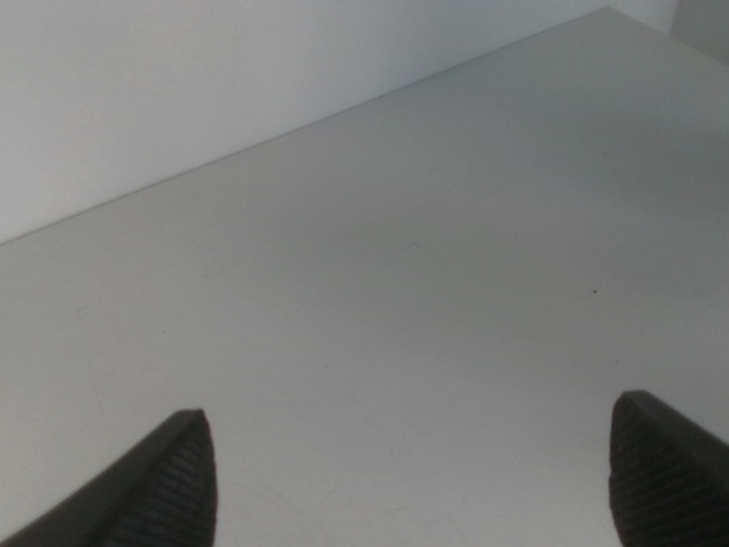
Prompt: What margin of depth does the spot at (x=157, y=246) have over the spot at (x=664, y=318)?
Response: About 92 mm.

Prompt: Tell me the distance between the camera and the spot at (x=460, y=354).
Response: About 527 mm.

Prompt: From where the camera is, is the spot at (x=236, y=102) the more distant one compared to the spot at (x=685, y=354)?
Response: Yes.

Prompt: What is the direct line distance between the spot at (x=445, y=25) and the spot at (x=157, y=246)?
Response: About 388 mm.

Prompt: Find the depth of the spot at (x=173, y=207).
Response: About 674 mm.

